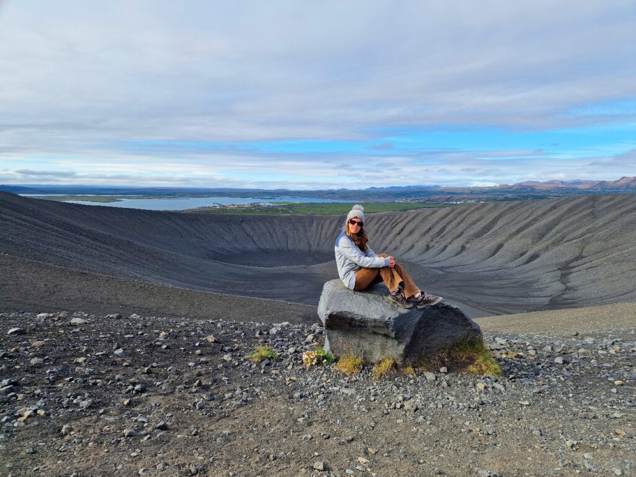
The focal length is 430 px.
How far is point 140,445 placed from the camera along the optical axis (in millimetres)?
5266

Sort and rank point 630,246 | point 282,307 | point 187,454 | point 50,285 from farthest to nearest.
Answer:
point 630,246 → point 282,307 → point 50,285 → point 187,454

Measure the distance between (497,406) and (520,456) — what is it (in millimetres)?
1393

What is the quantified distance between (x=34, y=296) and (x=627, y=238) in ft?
169

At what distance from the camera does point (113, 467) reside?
479 cm

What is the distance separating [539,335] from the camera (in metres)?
14.2

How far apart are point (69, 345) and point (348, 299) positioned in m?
5.32

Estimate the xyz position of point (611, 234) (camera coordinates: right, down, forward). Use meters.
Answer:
(32.17, -0.44, 47.44)

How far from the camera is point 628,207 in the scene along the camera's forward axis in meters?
53.6

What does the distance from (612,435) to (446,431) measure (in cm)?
209

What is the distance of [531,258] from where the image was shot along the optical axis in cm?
5038

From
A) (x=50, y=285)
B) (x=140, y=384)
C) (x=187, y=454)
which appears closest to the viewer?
(x=187, y=454)

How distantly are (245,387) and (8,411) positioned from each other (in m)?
3.29

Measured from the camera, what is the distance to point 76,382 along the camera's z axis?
6656 millimetres

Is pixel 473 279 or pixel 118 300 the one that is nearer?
pixel 118 300

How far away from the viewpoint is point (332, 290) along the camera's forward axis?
8336mm

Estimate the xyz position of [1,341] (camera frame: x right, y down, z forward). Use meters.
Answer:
(-5.77, 1.89, 7.89)

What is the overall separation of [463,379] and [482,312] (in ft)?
87.0

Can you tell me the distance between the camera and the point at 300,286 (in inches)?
1521

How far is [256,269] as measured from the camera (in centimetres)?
4428

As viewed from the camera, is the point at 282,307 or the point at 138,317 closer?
the point at 138,317

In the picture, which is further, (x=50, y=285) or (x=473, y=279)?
(x=473, y=279)

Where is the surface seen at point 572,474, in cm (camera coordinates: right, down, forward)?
(287, 265, 486)
